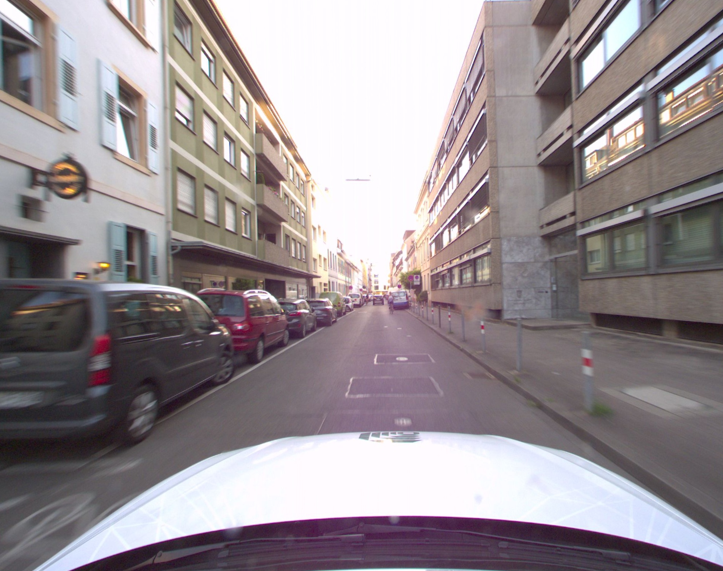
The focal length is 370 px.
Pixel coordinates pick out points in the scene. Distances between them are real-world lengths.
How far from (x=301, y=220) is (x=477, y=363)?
83.5 ft

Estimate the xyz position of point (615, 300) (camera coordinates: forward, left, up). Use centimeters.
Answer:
(1034, -746, -43)

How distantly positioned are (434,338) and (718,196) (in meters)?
8.16

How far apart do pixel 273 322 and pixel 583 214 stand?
10.5 meters

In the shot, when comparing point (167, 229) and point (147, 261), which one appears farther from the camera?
point (167, 229)

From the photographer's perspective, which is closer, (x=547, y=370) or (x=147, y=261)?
(x=547, y=370)

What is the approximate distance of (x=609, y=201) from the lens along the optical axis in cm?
1053

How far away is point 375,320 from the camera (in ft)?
70.8

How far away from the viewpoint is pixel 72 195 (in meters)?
7.49

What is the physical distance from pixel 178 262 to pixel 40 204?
4871 mm

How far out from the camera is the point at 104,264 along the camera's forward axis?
30.1 feet

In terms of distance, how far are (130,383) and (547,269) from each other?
15454 millimetres

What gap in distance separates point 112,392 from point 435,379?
15.9ft

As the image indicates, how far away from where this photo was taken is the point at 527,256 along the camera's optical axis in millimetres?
15382

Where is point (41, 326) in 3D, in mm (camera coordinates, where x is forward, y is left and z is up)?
(3814, 3101, -399)

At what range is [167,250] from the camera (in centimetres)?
1205

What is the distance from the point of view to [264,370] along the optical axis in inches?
321

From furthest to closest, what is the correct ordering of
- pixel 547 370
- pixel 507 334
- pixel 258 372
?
pixel 507 334 → pixel 258 372 → pixel 547 370

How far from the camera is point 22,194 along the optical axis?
7358mm

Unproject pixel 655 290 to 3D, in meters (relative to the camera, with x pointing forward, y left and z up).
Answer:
(8.79, -7.37, -0.12)

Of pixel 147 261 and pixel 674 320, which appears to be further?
pixel 147 261

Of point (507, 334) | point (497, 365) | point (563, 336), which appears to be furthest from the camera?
point (507, 334)

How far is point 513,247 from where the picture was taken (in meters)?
15.4
